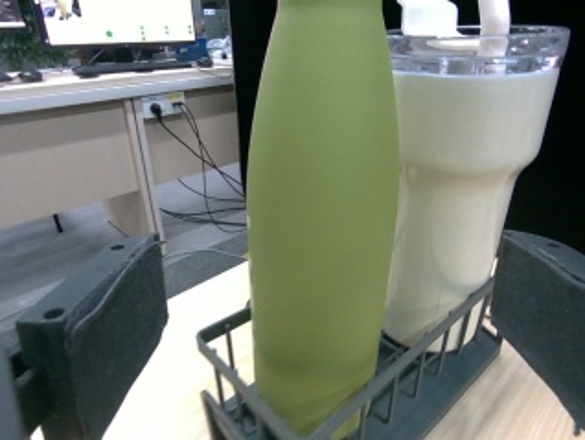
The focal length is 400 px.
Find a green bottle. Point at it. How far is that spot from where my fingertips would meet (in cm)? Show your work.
Where the fingertips would meet: pixel (331, 247), depth: about 11.4 cm
Green bottle: pixel (322, 148), depth: about 14.4 cm
Forward = object depth - fingertip depth = 14.4 - 11.4 = 3.0 cm
Right of the fingertips: about -0.1 cm
Down from the fingertips: about -3.4 cm
Total distance = sqrt(forward^2 + right^2 + down^2) = sqrt(3.0^2 + (-0.1)^2 + (-3.4)^2) = 4.5 cm
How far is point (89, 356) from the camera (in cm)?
6.7
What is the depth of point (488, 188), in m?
0.223
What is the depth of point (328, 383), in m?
0.192
